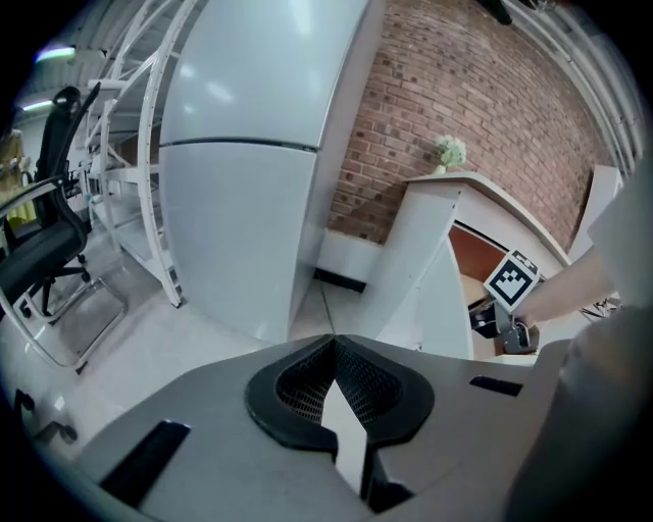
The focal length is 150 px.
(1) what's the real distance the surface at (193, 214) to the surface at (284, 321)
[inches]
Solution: 16.4 inches
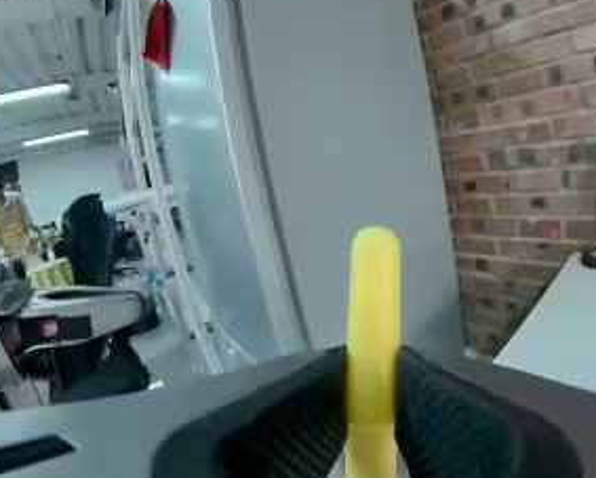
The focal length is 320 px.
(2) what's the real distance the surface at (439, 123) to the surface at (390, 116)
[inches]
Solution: 9.6 inches
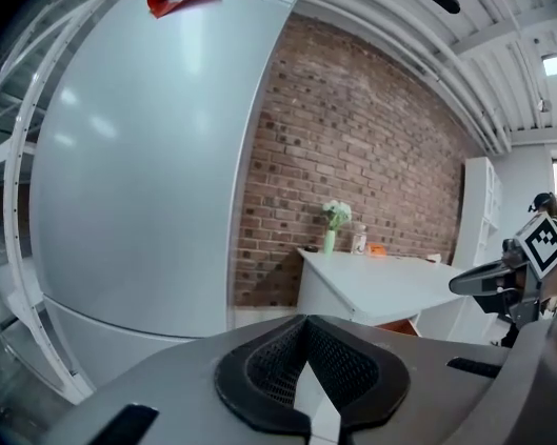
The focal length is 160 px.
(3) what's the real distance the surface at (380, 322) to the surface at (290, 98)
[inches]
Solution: 44.1 inches
